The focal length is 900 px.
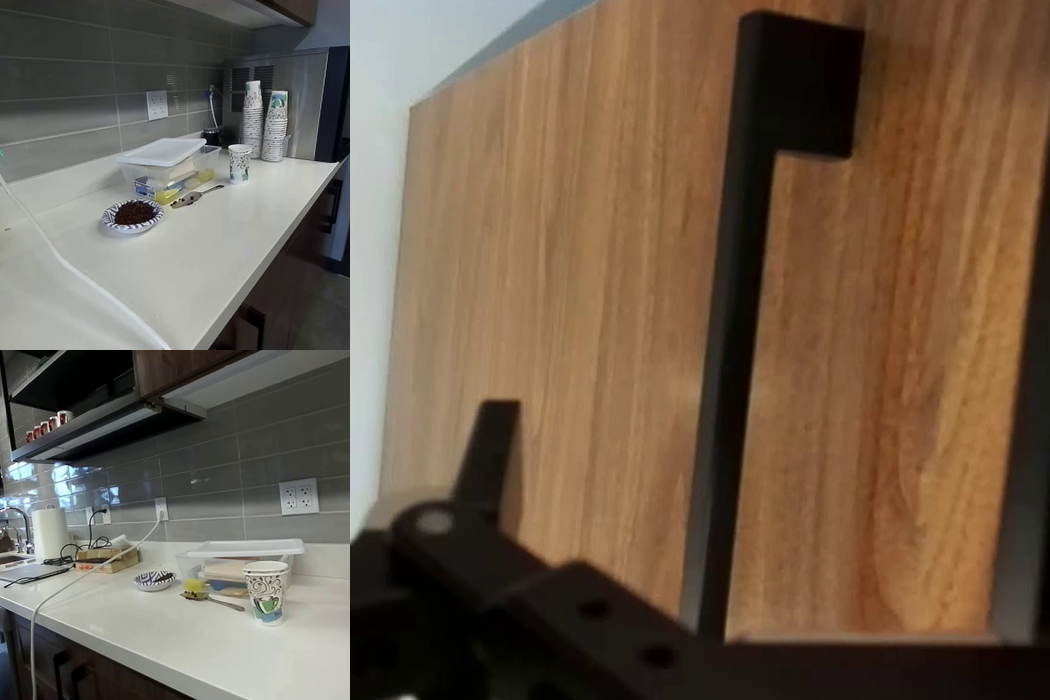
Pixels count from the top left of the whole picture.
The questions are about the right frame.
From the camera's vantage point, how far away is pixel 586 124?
0.40 m

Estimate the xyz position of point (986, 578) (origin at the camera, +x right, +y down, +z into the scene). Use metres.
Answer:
(0.062, 0.050, 0.207)

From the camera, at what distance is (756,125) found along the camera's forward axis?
0.24 metres

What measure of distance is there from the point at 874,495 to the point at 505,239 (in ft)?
1.02

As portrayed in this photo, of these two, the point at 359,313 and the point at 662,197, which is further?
the point at 359,313

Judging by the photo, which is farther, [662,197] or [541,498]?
[541,498]

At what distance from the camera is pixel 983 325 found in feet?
0.69

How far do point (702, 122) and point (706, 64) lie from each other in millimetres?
20

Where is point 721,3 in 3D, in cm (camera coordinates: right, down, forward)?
(0.7, -11.9, 31.1)

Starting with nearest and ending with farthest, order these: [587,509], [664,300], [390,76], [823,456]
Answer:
[823,456] < [664,300] < [587,509] < [390,76]

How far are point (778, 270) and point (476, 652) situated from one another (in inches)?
7.64

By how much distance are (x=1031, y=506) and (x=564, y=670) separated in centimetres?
9.9

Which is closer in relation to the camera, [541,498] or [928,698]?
[928,698]

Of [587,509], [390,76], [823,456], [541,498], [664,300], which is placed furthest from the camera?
[390,76]

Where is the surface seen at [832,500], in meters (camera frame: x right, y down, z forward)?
(0.035, 0.041, 0.252)

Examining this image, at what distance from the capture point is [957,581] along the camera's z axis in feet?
0.70

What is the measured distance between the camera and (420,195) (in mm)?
660

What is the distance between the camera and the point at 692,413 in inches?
12.48

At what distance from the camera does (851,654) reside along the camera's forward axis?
0.10m

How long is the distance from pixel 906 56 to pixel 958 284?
0.06 meters

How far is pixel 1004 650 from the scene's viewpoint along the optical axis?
10.0cm

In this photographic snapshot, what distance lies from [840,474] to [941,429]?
3.7 cm

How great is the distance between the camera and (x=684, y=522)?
1.050 ft
